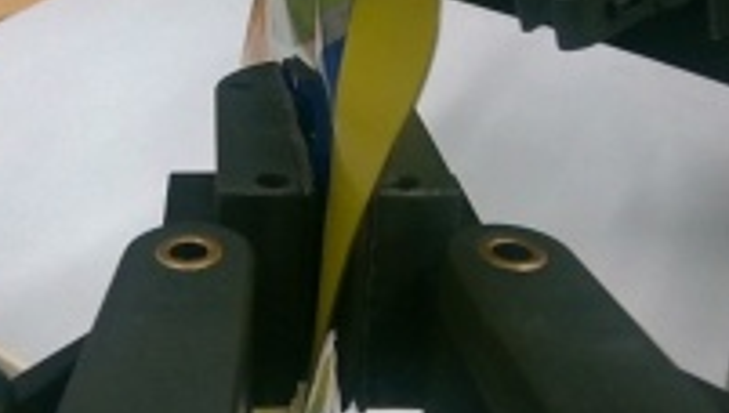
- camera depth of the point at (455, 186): 3.4in.
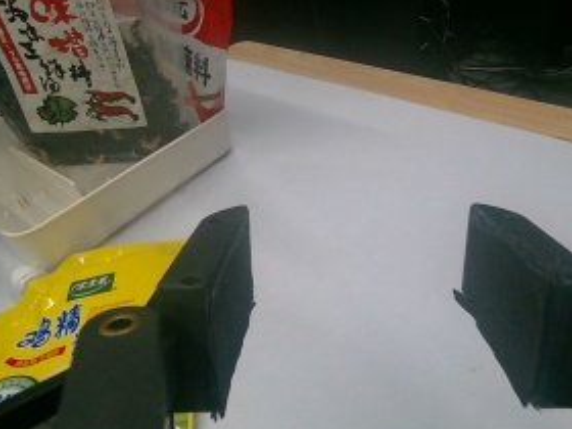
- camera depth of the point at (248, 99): 21.8in.
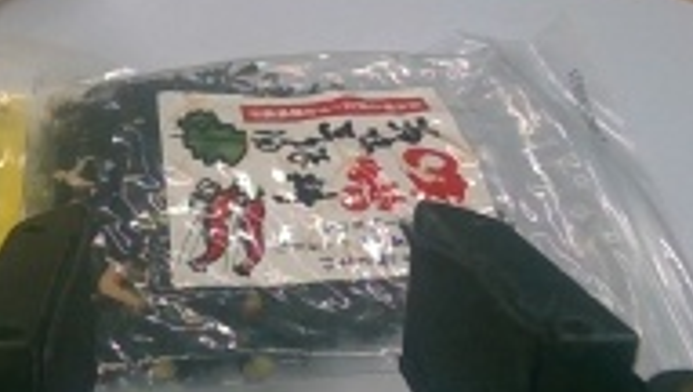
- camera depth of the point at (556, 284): 3.3in.
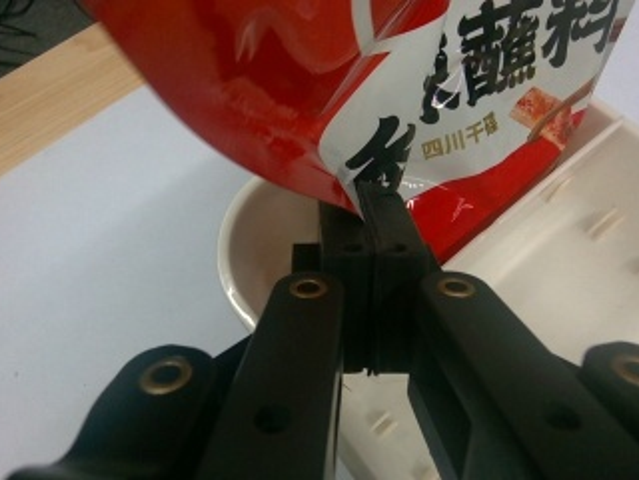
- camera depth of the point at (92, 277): 8.3in.
